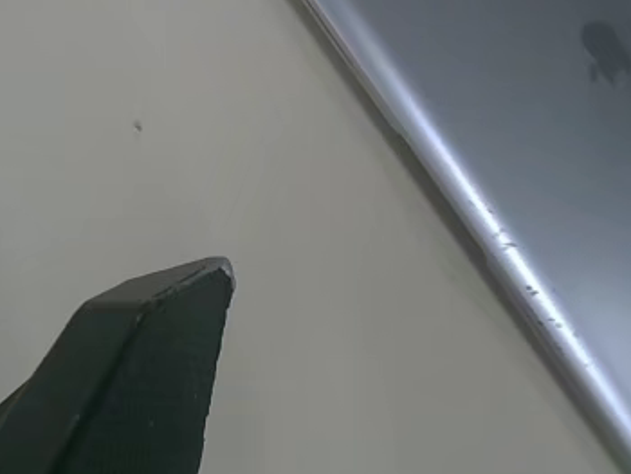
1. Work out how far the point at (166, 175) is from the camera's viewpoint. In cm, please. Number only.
18.7
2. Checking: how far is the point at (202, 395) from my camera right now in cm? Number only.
9.2
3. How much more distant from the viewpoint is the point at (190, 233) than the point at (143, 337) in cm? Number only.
10.9
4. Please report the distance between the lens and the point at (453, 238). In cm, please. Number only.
22.6
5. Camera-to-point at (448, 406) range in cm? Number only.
20.5
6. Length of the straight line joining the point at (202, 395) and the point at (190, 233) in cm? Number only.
9.6
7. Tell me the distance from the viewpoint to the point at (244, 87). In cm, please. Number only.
20.7
